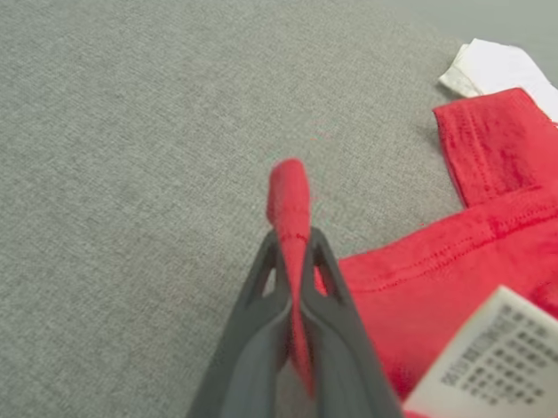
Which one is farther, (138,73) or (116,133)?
(138,73)

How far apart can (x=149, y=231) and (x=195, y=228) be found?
0.02m

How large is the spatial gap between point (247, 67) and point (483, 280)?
0.516 feet

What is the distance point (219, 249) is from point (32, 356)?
0.07 m

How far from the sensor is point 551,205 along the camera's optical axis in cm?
20.6

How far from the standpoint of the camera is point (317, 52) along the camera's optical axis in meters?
0.27

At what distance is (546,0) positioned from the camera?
1.933ft

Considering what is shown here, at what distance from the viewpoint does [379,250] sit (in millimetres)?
180

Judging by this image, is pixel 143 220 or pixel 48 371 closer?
pixel 48 371

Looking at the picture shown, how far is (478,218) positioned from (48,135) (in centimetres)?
18.7

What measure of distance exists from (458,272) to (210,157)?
0.381ft

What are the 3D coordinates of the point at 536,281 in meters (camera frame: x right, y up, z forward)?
(0.112, -0.032, 0.188)

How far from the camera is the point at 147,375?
133 millimetres

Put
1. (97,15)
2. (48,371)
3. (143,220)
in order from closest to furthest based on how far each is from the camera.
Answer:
1. (48,371)
2. (143,220)
3. (97,15)

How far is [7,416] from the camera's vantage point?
0.12 metres

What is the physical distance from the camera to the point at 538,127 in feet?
0.74

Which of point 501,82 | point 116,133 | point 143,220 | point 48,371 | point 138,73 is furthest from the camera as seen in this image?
point 501,82

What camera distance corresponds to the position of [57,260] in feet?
0.47

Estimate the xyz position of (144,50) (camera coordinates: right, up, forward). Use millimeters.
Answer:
(-68, 81, 220)

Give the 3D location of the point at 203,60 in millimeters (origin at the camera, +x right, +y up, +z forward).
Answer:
(-39, 78, 228)

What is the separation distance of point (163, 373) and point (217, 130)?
4.30 inches

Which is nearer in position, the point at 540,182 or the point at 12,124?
the point at 12,124

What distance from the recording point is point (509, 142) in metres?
0.22
